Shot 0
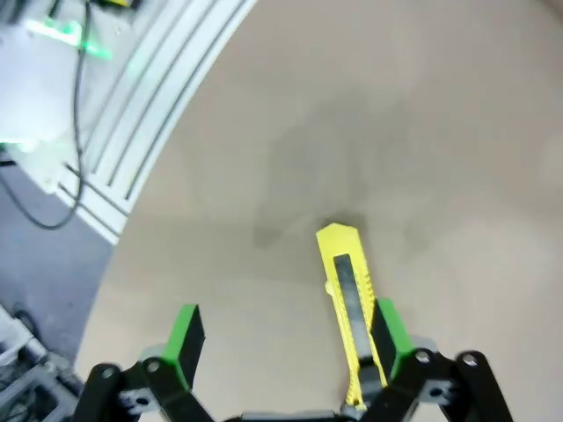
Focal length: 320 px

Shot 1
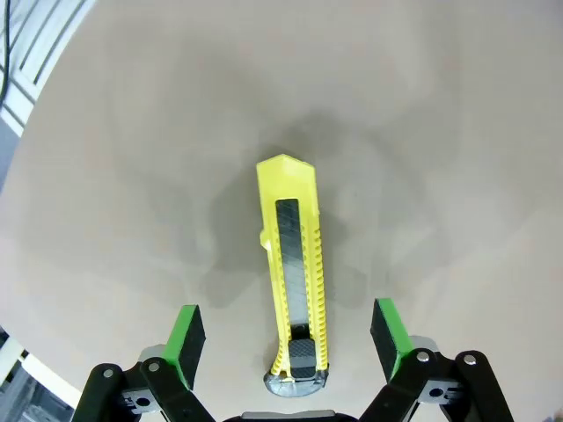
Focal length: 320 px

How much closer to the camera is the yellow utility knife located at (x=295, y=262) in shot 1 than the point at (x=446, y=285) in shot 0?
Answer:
3.3cm.
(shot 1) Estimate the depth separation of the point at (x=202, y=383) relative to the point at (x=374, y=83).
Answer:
Around 7.2cm.
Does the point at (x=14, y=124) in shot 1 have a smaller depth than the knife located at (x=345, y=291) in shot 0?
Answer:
No.
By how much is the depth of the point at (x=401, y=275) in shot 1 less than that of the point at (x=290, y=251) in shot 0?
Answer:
3.2cm.
